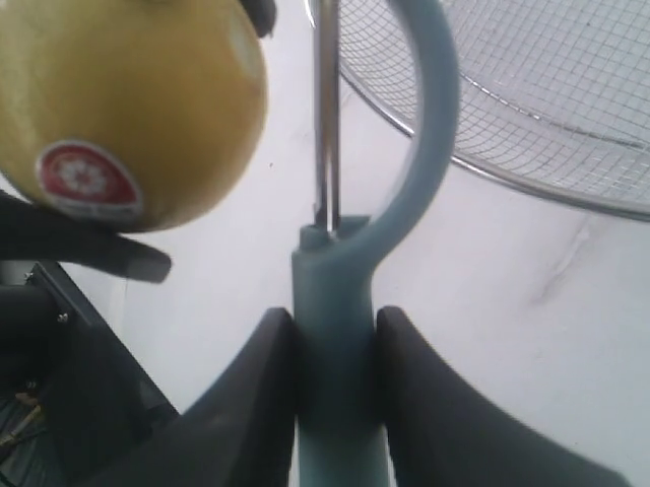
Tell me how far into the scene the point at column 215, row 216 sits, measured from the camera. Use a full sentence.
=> From the viewpoint of this photo, the point at column 215, row 216 is 39 cm away.
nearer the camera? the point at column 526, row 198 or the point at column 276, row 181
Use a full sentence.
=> Looking at the point at column 526, row 198 and the point at column 276, row 181, the camera sits closer to the point at column 526, row 198.
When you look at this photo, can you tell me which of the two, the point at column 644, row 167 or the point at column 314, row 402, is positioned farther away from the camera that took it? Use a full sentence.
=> Depth comparison of the point at column 644, row 167 and the point at column 314, row 402: the farther is the point at column 644, row 167.
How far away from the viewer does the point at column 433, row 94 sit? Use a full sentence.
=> Relative to the camera, the point at column 433, row 94 sits at a depth of 10 cm.
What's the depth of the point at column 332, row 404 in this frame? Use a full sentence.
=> The camera is separated from the point at column 332, row 404 by 10 cm.
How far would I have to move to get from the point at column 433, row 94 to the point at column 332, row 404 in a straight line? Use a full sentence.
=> The 3D distance between the point at column 433, row 94 and the point at column 332, row 404 comes to 7 cm.
